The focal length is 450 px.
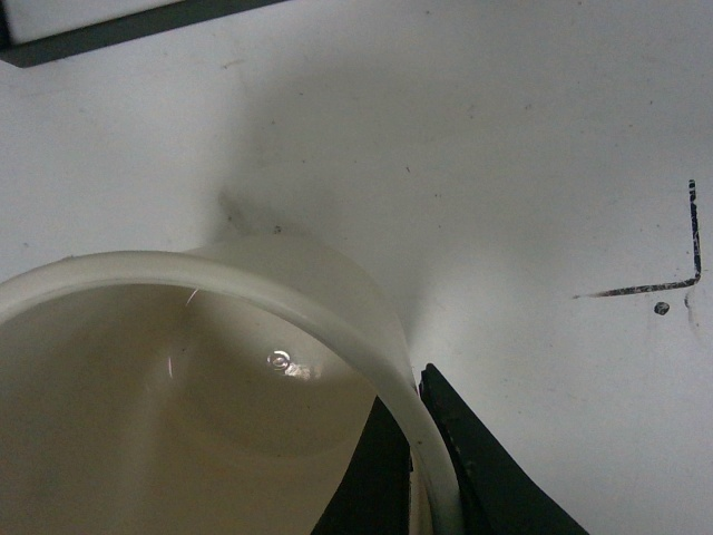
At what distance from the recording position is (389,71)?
0.157m

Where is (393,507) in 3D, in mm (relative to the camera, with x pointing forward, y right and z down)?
(61, 5, 32)

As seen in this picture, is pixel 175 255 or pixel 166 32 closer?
pixel 175 255

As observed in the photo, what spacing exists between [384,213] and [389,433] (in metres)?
0.101

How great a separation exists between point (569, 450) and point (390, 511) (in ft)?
0.430

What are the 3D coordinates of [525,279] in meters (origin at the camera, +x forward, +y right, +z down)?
(0.158, 0.060, 0.002)

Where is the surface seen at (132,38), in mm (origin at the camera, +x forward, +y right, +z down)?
(167, -85, -89)

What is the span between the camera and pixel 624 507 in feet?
0.533

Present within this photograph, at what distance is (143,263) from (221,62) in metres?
0.129

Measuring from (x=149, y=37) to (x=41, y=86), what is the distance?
0.162 feet

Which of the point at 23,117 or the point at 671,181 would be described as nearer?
the point at 671,181

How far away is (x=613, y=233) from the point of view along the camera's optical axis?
15.3 cm

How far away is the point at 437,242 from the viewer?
0.529ft

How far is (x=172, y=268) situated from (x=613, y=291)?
148 mm

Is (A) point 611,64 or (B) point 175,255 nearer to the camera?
(B) point 175,255

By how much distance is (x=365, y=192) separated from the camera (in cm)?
16.3

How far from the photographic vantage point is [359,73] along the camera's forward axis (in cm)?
15.9

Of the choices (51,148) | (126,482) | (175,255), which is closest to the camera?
(175,255)

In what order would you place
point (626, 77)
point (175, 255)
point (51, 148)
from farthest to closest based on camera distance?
point (51, 148)
point (626, 77)
point (175, 255)

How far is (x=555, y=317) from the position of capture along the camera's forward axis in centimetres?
15.8

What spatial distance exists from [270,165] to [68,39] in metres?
0.089

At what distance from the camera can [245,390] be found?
6.06 inches

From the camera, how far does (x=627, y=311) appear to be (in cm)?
15.5
